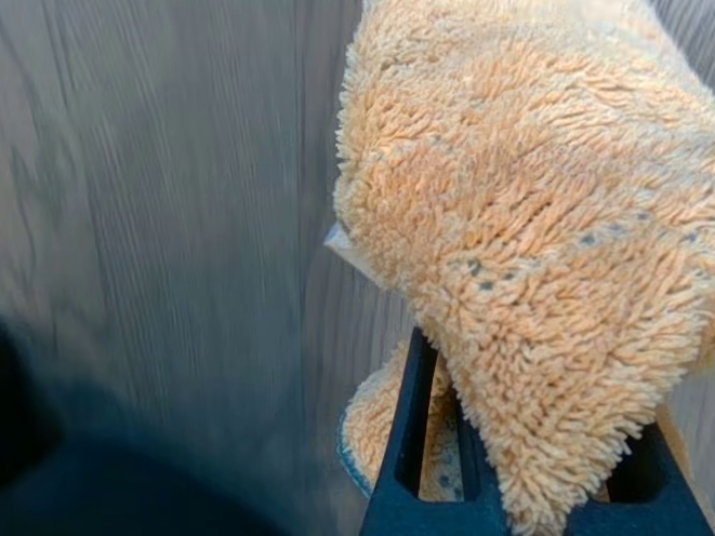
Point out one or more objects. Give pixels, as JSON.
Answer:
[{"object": "cloth", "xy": [556, 198]}]

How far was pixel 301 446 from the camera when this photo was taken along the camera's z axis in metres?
0.501

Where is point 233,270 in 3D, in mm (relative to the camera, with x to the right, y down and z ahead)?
(-76, 3, 449)

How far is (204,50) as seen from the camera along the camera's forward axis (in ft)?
1.293

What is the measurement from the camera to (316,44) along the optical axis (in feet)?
1.254

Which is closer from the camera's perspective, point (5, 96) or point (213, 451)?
point (5, 96)

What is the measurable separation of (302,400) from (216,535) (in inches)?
4.12

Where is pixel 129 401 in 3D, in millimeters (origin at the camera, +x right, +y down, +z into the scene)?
(-156, 94, 507)

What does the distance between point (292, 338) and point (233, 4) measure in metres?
0.200

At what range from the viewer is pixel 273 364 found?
0.475 metres

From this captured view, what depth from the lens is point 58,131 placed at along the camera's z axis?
42.7 cm

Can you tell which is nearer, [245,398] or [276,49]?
[276,49]

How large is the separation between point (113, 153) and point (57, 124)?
0.032 metres

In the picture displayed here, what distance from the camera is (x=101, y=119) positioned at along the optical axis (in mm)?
420

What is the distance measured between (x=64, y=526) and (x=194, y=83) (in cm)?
25.2

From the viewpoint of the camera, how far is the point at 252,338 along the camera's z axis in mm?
468

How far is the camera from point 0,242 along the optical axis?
466 millimetres
